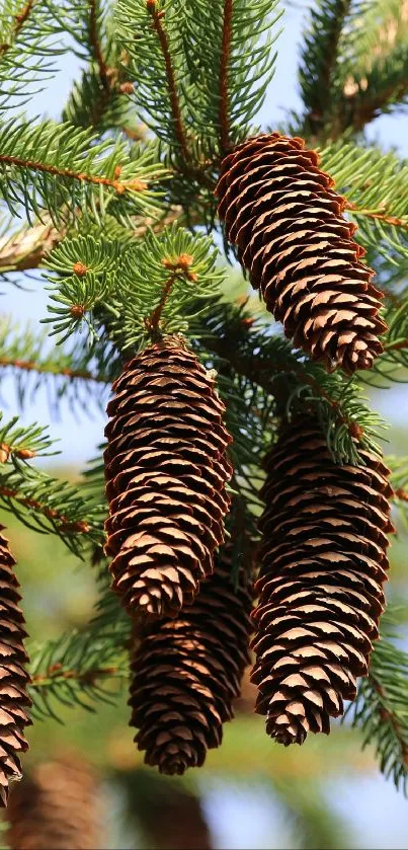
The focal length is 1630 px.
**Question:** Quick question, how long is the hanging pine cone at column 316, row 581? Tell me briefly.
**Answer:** Around 0.120 m, longest side.

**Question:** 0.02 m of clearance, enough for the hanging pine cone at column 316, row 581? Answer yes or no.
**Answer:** No

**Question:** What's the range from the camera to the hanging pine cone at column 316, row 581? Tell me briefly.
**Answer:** Roughly 0.609 m.

